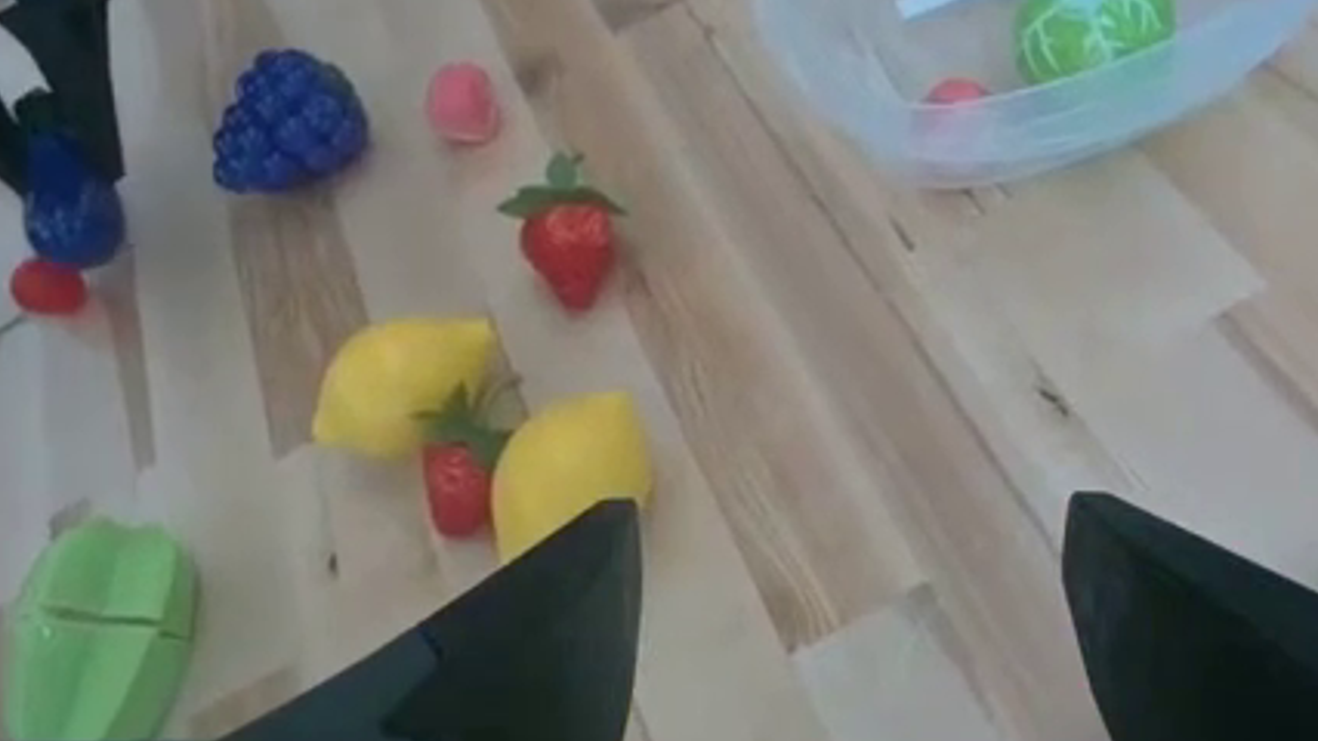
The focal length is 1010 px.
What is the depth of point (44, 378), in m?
0.397
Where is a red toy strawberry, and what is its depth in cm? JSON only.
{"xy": [566, 214], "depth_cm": 33.6}
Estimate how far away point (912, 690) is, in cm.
26.6
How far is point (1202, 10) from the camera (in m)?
0.346
